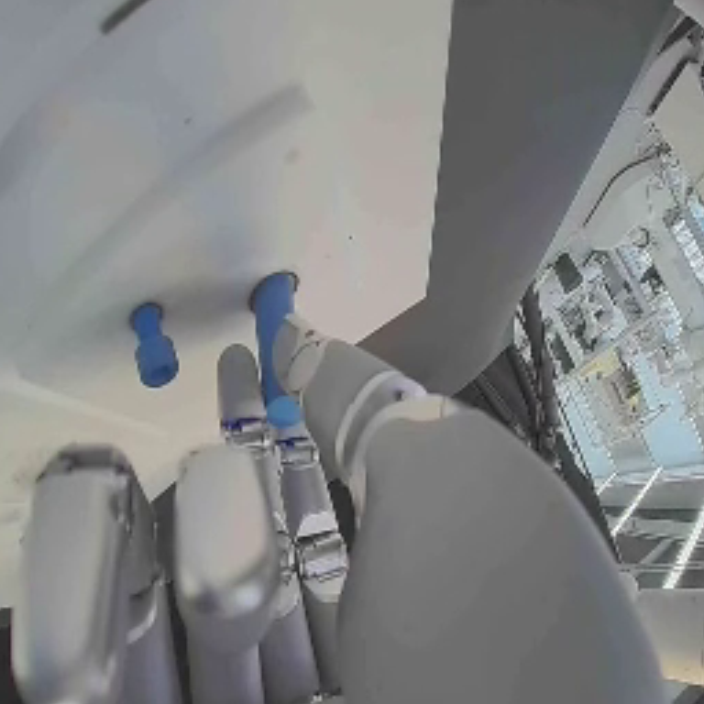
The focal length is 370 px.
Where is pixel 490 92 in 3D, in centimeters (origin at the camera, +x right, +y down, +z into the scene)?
(5.4, -9.0, 14.0)

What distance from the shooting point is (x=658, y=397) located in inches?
107.85

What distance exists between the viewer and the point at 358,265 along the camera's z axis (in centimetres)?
18.8

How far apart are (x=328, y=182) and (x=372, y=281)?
0.078m

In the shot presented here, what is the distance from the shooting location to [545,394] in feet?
2.044

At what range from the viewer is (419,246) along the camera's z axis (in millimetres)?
207

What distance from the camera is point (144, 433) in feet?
0.569

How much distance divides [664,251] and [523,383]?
2.914 metres

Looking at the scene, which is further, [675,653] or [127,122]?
[675,653]

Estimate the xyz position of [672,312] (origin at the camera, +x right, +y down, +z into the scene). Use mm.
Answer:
(2734, -457, 2522)

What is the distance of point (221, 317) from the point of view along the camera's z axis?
0.151 m

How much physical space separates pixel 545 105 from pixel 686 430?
3.977m

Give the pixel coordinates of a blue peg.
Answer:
[273, 331]

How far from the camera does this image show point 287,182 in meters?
0.124

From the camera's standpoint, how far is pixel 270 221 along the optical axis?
13.2 centimetres

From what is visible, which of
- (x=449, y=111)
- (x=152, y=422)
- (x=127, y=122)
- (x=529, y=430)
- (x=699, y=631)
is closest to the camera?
(x=127, y=122)

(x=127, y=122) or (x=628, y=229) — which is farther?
(x=628, y=229)

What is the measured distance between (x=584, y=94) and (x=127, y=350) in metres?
0.235
